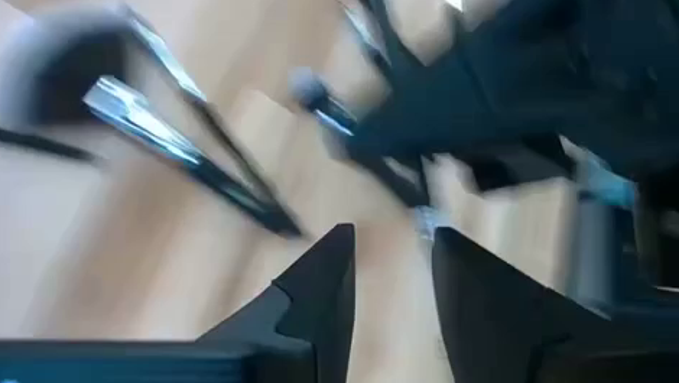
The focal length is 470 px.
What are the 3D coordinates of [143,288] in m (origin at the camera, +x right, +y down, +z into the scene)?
(-0.092, 0.045, 0.227)

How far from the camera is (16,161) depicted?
200 mm

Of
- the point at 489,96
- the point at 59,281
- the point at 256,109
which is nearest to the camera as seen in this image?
the point at 489,96

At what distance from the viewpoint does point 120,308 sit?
0.723 ft

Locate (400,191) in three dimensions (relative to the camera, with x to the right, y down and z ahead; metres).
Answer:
(0.044, 0.000, 0.332)

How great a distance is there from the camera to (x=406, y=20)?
0.35 meters

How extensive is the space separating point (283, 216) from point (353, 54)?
122mm

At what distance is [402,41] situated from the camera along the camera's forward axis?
0.34 metres

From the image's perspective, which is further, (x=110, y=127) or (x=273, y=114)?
(x=273, y=114)

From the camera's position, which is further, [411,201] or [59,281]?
[411,201]

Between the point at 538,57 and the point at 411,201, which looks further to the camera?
the point at 411,201

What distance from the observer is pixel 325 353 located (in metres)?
0.06

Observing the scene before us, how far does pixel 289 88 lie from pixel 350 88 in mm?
48

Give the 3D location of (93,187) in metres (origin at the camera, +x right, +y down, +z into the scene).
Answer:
(-0.112, -0.002, 0.217)

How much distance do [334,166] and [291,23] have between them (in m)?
0.09

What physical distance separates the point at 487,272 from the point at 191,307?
192mm

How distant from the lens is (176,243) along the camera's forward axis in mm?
237

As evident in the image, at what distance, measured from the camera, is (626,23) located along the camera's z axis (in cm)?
11.3

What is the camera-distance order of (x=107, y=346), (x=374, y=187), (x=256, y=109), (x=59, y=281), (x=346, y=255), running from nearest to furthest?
(x=107, y=346) → (x=346, y=255) → (x=59, y=281) → (x=256, y=109) → (x=374, y=187)

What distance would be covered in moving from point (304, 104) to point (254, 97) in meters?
0.03

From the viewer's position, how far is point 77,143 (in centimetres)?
21.4

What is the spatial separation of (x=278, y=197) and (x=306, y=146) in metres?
0.04

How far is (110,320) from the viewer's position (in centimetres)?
21.8
